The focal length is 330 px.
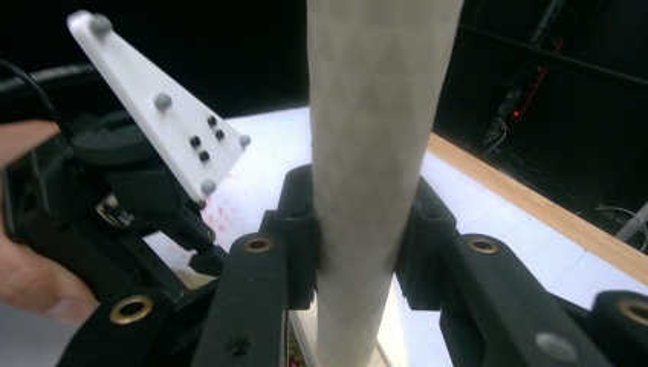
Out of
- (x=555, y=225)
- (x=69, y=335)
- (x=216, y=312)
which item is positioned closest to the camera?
(x=216, y=312)

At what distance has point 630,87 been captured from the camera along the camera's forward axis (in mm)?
824

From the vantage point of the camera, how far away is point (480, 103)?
1.63 meters

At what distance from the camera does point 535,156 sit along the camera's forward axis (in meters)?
1.71

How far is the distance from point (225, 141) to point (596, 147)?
1.77m

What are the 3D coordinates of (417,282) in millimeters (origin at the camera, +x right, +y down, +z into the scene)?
(23, 24, 80)

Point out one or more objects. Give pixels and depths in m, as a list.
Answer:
- brush handle (373, 153): 0.064 m

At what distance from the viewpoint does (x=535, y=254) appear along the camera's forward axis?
0.33 meters

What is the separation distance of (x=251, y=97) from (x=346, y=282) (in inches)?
36.98

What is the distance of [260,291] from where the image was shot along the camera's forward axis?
0.190 feet

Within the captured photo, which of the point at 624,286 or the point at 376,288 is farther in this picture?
the point at 624,286

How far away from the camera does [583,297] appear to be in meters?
0.29

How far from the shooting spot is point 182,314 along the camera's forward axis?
65 millimetres

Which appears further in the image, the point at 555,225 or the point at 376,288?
the point at 555,225

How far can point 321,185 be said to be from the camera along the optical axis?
0.244 feet

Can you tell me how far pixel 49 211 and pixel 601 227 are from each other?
73.11 inches

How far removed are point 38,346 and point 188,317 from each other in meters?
0.20

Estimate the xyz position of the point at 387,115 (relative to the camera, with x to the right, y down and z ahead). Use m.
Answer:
(0.011, -0.012, 0.059)
